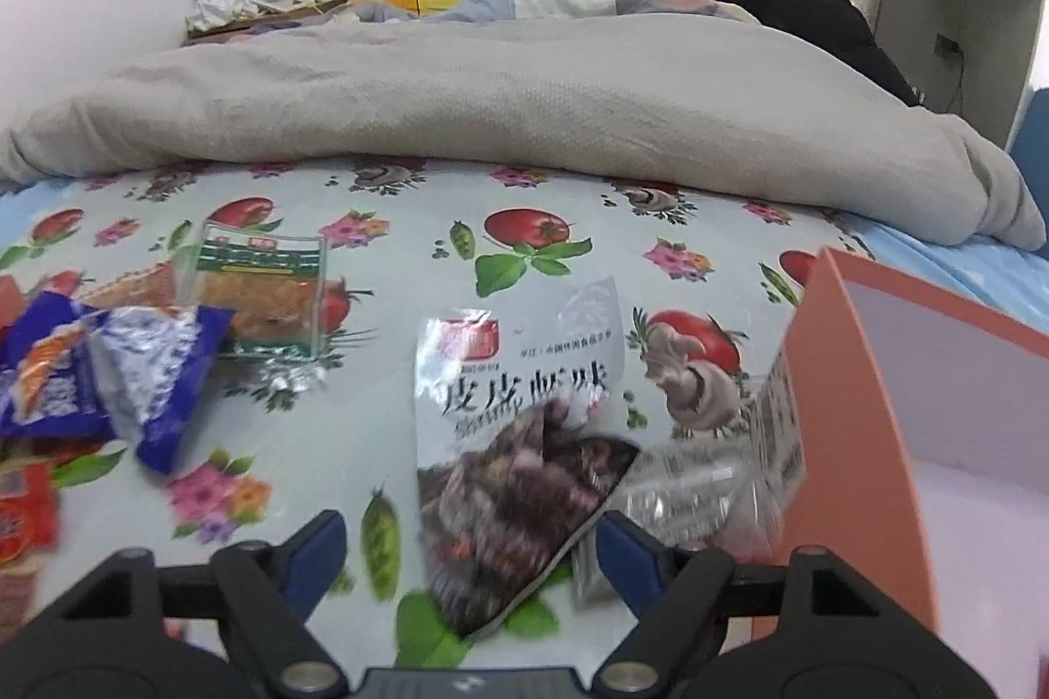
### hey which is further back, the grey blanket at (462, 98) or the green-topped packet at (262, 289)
grey blanket

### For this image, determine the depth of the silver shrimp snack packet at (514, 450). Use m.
0.234

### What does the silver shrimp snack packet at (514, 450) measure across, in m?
0.103

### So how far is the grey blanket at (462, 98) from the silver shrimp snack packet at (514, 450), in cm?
38.0

